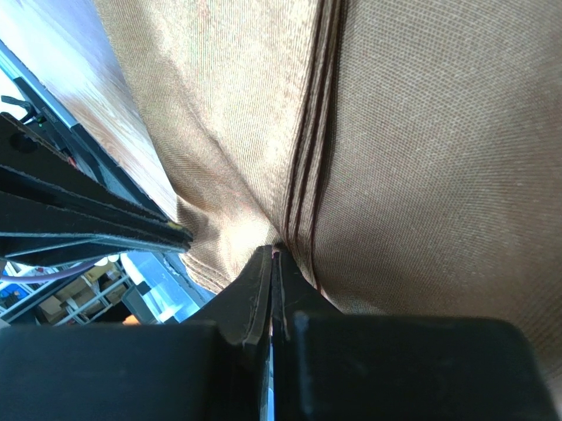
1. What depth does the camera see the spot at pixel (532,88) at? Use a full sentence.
The distance from the camera to the spot at pixel (532,88) comes out to 55mm.
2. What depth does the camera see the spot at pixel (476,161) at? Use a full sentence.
The distance from the camera to the spot at pixel (476,161) comes out to 68mm.
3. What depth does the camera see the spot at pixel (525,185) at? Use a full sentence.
The distance from the camera to the spot at pixel (525,185) comes out to 64mm.
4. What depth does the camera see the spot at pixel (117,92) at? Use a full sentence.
The distance from the camera to the spot at pixel (117,92) comes out to 201mm.
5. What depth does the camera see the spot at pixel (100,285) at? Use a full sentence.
The distance from the camera to the spot at pixel (100,285) comes out to 4734mm.
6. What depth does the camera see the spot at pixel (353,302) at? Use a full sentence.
The distance from the camera to the spot at pixel (353,302) comes out to 128mm.
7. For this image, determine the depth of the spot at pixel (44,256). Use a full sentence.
The estimated depth of the spot at pixel (44,256) from the camera is 184mm.
